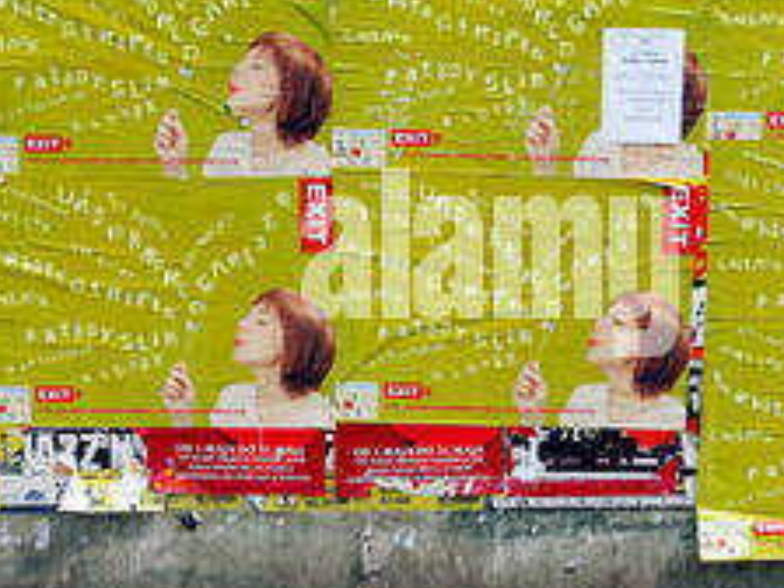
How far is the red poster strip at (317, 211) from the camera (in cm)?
530.1
